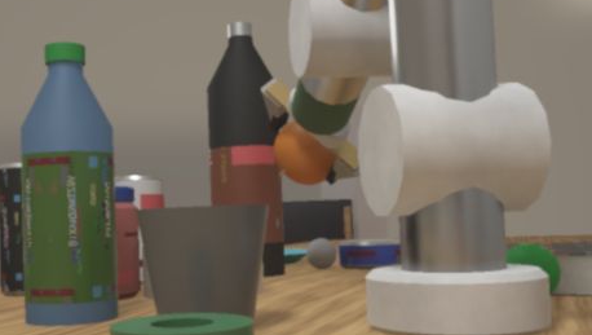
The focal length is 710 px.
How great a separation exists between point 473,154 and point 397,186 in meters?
0.045

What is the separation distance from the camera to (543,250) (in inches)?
21.75

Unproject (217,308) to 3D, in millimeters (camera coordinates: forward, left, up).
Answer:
(421, 47, -85)

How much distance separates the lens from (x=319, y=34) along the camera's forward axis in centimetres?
55.1

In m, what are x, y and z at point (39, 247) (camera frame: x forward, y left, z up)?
(0.479, 0.179, -0.056)

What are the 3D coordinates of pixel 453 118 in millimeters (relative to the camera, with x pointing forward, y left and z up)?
(408, -86, 27)

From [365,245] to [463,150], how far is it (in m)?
0.513

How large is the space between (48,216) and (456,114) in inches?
10.90

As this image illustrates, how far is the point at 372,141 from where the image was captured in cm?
44.6

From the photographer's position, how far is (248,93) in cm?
84.2

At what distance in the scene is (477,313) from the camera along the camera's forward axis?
388 millimetres

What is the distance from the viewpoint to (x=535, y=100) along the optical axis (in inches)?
16.83

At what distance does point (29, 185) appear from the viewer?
48.6 centimetres

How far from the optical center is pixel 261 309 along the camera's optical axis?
0.538 metres

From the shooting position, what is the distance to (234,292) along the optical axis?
0.426 meters

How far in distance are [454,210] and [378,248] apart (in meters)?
0.498
